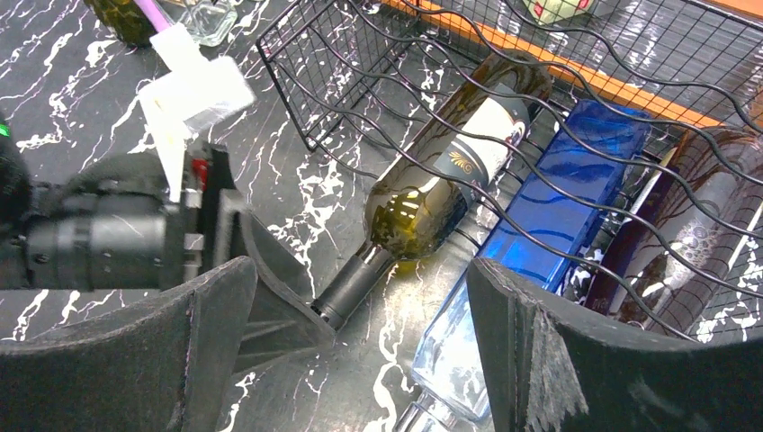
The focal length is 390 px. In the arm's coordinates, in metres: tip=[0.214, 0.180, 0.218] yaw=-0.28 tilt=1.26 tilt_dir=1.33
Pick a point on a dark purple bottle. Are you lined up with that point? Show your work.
Dark purple bottle: pixel (702, 243)
Where the gripper would land if lowered vertically: (395, 328)
Error right in the picture ≈ 0.224 m
Error up in the picture ≈ 0.046 m
Picture right, in the arm's axes = (cos(yaw), sin(yaw)) = (cos(-0.28), sin(-0.28)) = (0.961, -0.276)
Picture up, in the arm's axes = (-sin(yaw), cos(yaw)) = (0.276, 0.961)
Move = error right × picture right + error up × picture up = 0.224 × (0.961, -0.276) + 0.046 × (0.276, 0.961) = (0.228, -0.018) m
Goal = tip + move = (0.214, 0.180) + (0.228, -0.018) = (0.442, 0.162) m
Distance to move = √(0.228² + (-0.018)²) = 0.229 m
Lined up (within 0.02 m)? 0.229 ≥ 0.02, so no
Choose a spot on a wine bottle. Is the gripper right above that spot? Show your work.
Wine bottle: pixel (432, 193)
Where the gripper would land if lowered vertically: (395, 328)
Error right in the picture ≈ 0.035 m
Error up in the picture ≈ 0.089 m
Picture right, in the arm's axes = (cos(yaw), sin(yaw)) = (cos(-0.28), sin(-0.28)) = (0.961, -0.276)
Picture up, in the arm's axes = (-sin(yaw), cos(yaw)) = (0.276, 0.961)
Move = error right × picture right + error up × picture up = 0.035 × (0.961, -0.276) + 0.089 × (0.276, 0.961) = (0.058, 0.076) m
Goal = tip + move = (0.214, 0.180) + (0.058, 0.076) = (0.272, 0.256) m
Distance to move = √(0.058² + 0.076²) = 0.096 m
Lined up (within 0.02 m)? 0.096 ≥ 0.02, so no
